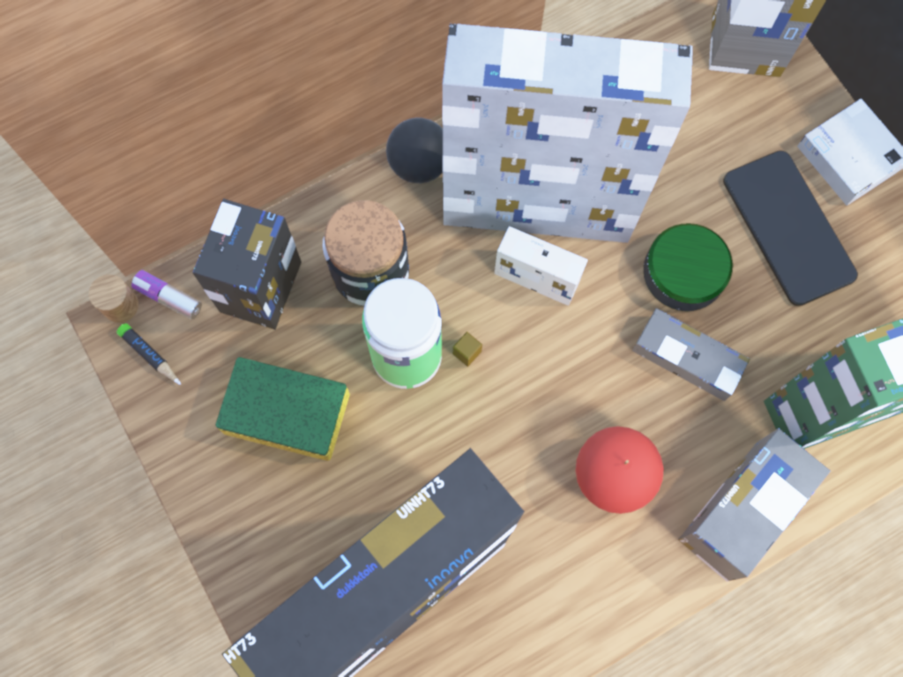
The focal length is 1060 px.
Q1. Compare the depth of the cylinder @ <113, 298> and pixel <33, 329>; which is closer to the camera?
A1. the cylinder @ <113, 298>

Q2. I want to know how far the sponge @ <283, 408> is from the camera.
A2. 101.2 centimetres

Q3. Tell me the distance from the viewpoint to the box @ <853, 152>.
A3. 109.8 centimetres

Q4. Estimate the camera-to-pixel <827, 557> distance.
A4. 176.8 centimetres

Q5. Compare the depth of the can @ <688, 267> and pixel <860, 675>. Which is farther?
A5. pixel <860, 675>

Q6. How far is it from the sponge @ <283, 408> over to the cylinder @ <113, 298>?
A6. 20.1 centimetres

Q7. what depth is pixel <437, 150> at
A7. 106.4 centimetres

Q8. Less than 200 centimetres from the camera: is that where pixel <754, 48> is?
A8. yes

